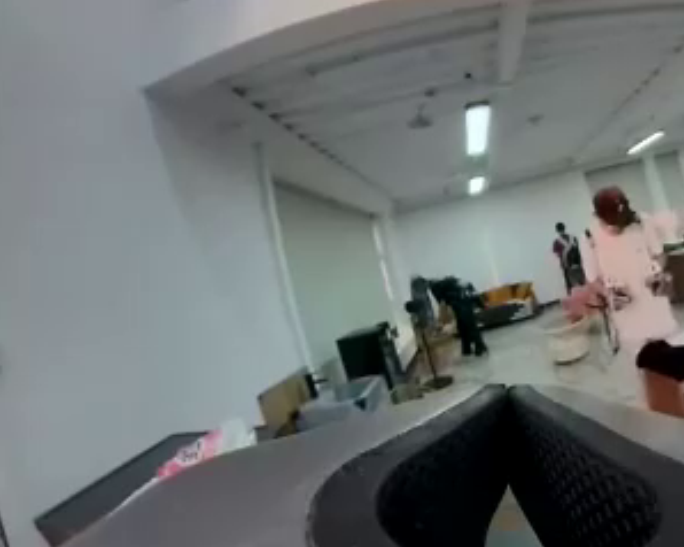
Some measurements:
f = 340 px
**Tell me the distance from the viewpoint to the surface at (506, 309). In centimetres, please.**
Somewhere near 483.1 cm.

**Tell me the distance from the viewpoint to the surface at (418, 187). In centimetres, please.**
The surface at (418, 187) sits about 501.1 cm away.

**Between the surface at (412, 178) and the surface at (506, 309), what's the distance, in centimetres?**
approx 244.9 cm

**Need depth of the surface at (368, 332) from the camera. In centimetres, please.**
Close to 328.1 cm.

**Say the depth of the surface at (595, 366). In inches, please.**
Its depth is about 115.0 in.

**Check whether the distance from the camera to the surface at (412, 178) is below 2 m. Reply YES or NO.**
NO

